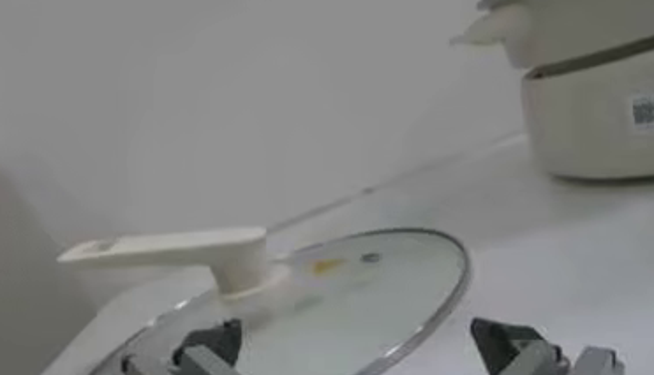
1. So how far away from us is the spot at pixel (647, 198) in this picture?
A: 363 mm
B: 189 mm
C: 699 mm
A
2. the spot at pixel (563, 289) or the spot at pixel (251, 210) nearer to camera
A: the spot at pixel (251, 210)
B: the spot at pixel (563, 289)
B
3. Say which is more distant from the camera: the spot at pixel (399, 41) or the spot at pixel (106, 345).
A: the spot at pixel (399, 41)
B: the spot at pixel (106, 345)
A
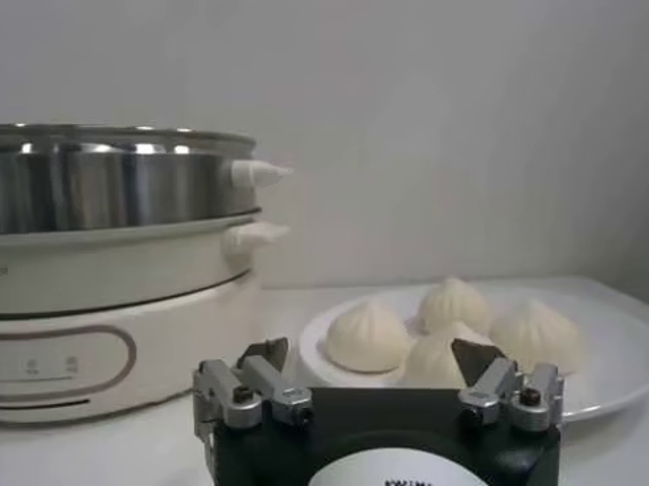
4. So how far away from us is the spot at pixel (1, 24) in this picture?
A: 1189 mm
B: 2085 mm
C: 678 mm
C
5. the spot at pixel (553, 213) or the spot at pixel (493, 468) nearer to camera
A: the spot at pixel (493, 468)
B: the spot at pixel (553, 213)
A
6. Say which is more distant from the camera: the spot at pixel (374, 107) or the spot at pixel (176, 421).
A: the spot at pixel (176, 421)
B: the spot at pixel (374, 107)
B
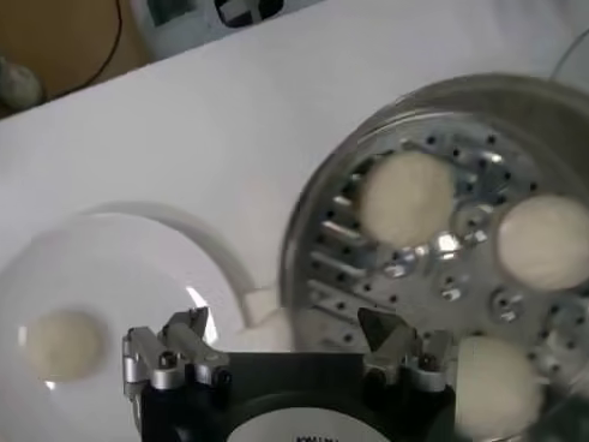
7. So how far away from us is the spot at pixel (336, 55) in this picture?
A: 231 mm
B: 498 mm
B
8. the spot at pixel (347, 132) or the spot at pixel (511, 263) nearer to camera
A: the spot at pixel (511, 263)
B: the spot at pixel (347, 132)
A
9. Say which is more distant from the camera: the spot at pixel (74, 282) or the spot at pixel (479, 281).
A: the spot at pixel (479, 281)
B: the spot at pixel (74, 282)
B
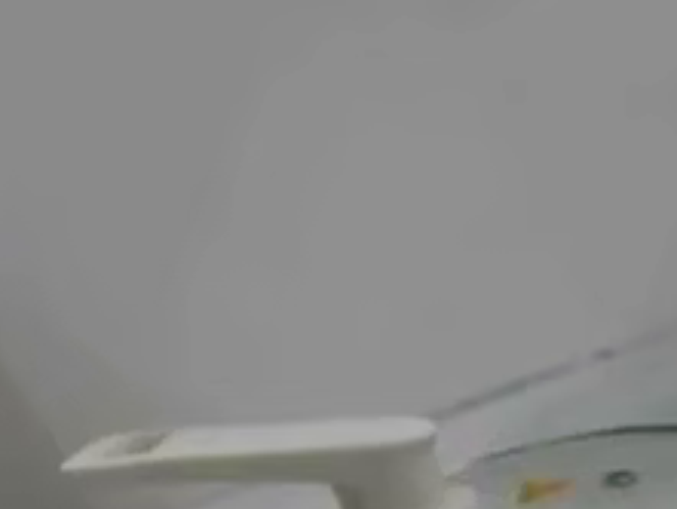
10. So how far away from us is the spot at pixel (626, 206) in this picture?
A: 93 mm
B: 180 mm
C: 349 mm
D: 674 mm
D
